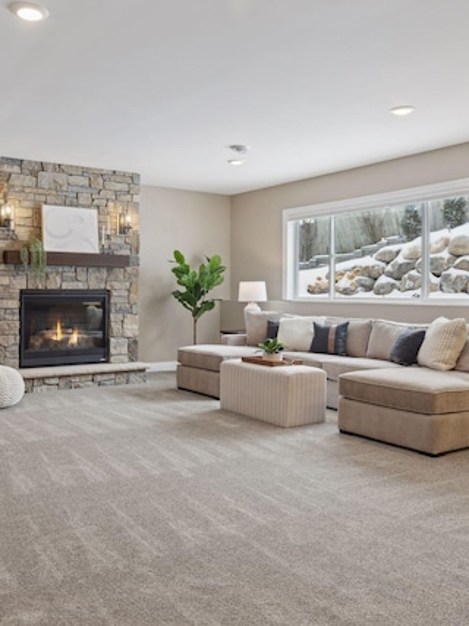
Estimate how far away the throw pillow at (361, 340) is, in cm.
598.6
